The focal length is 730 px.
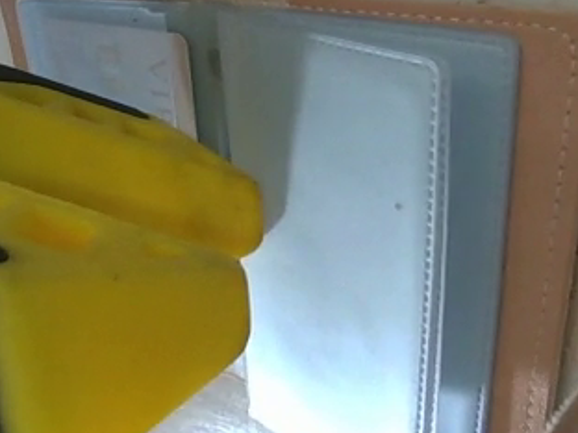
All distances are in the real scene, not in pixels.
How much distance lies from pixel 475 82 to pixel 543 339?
4.8cm

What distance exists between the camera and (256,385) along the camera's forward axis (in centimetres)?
19.4

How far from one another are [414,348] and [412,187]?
0.117 feet

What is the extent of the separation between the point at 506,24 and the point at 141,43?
85mm

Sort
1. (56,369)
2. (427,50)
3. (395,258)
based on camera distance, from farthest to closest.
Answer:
(395,258) → (427,50) → (56,369)

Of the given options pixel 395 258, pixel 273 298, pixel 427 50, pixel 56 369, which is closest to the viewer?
pixel 56 369

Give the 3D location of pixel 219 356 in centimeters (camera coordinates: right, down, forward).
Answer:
(-1.0, 2.1, 10.7)

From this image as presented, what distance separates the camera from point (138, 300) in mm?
94

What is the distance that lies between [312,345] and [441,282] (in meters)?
0.042

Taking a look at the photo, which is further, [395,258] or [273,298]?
[273,298]

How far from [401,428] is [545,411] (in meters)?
0.036

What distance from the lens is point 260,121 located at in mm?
154

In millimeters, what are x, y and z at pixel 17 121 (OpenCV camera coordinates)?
(-53, -19, 140)

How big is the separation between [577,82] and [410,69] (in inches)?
1.12

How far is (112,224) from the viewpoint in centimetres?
10.5

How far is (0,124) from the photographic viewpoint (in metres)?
0.140

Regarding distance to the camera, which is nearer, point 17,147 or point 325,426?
point 17,147

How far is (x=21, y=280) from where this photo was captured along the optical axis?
84mm

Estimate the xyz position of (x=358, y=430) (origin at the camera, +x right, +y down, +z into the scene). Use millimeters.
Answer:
(16, 51, 173)

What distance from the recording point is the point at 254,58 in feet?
0.489

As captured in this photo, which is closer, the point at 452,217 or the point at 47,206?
the point at 47,206

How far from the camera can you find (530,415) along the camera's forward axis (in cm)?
14.1

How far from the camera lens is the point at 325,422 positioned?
0.181 m
